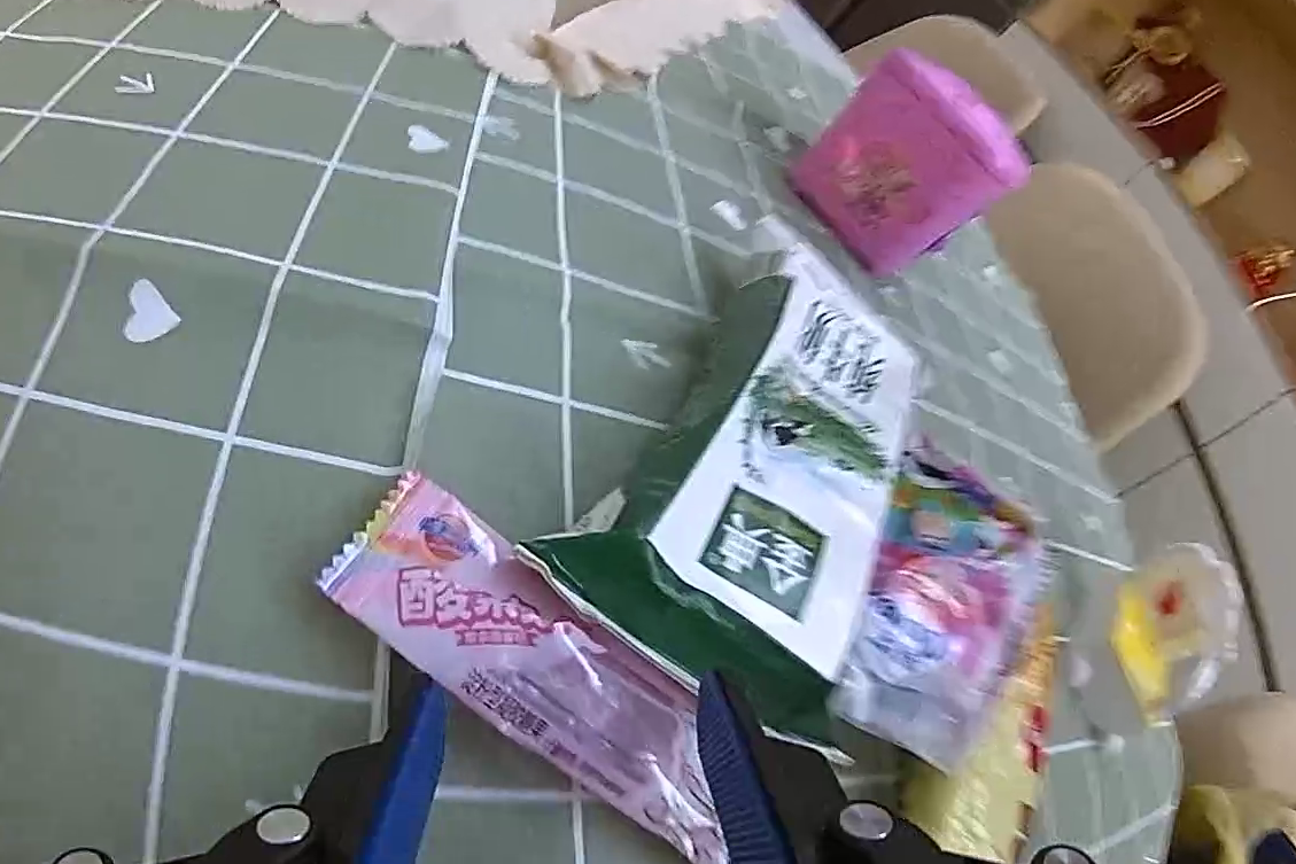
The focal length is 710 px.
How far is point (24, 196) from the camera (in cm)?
13.0
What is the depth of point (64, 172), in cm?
13.8
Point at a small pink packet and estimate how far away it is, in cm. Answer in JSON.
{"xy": [431, 580], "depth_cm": 12.7}
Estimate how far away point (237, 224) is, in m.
0.155
